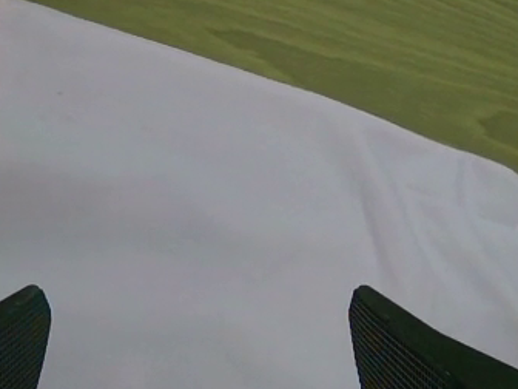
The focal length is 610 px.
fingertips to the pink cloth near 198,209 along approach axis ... 12 cm.
